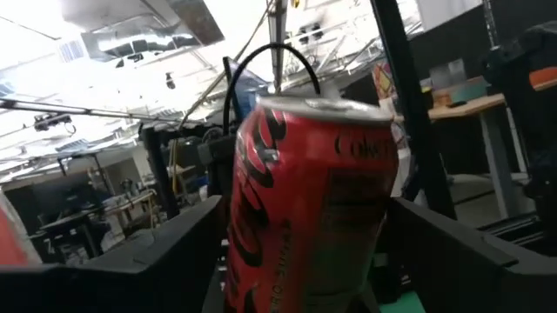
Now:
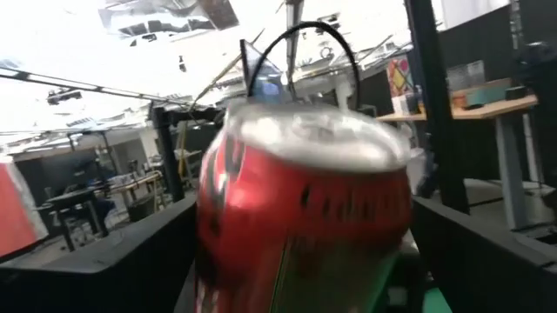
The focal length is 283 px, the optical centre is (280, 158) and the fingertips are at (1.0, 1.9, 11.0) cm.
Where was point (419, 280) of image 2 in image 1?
[395, 277]
